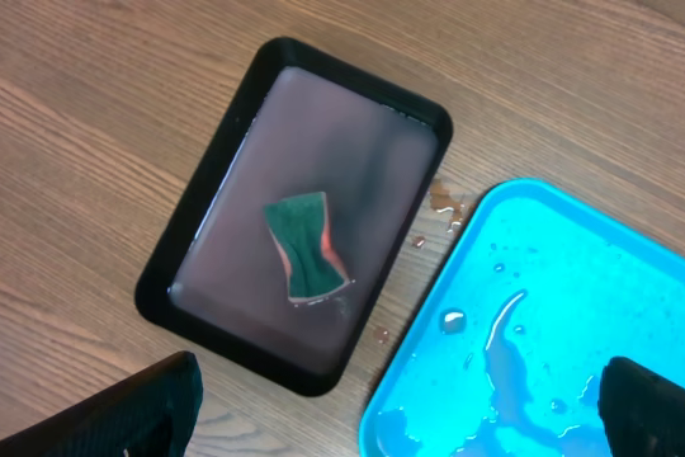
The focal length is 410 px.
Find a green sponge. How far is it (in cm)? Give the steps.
Pixel: (296, 216)
Edge pixels: (292, 196), (320, 298)
Apparent size = √((320 − 292)² + (298 − 196)²) = 106 px
True size ≈ 9.1 cm
Depth = focal length × true size / apparent size = 410 × 9.1 / 106 = 35.2 cm
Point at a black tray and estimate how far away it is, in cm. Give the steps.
Pixel: (282, 55)
Edge pixels: (225, 356), (364, 72)
Apparent size = √((364 − 225)² + (356 − 72)²) = 316 px
True size ≈ 28.7 cm
Depth = focal length × true size / apparent size = 410 × 28.7 / 316 = 37.2 cm
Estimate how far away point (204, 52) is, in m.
0.401
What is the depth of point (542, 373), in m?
0.376
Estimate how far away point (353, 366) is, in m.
0.377
